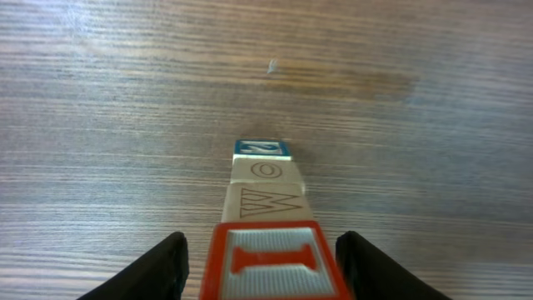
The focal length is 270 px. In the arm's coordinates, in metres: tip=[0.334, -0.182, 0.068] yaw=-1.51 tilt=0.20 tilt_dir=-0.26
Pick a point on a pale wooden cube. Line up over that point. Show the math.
Pale wooden cube: pixel (258, 201)
Spot straight below the gripper: (258, 171)
Gap right in the image ≈ -0.002 m
Gap up in the image ≈ 0.017 m, ignoring height (the point only appears below the landing spot because of the viewpoint)
Image right, in the arm's axes = (cos(yaw), sin(yaw)) = (cos(-1.51), sin(-1.51)) = (0.061, -0.998)
Image up, in the arm's axes = (-sin(yaw), cos(yaw)) = (0.998, 0.061)
Move = gap right * image right + gap up * image up = -0.002 * (0.061, -0.998) + 0.017 * (0.998, 0.061) = (0.017, 0.003) m
Goal = tip + move = (0.334, -0.182) + (0.017, 0.003) = (0.351, -0.179) m
Distance to move = sqrt(0.017^2 + 0.003^2) = 0.017 m
Already lined up (within 0.02 m)? 0.017 < 0.02, so yes
